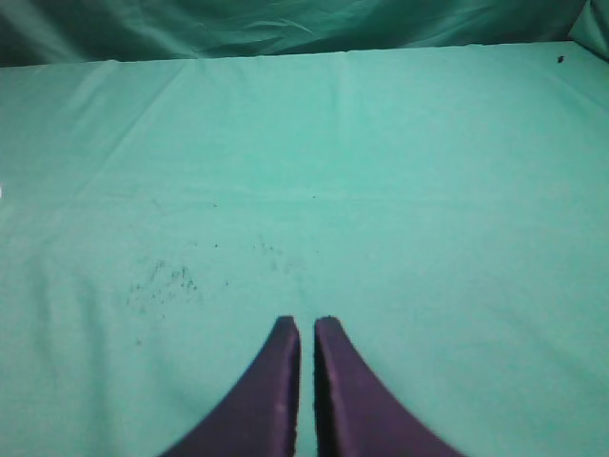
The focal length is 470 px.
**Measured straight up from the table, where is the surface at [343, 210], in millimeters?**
roughly 0 millimeters

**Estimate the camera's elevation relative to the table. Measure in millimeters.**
roughly 229 millimeters

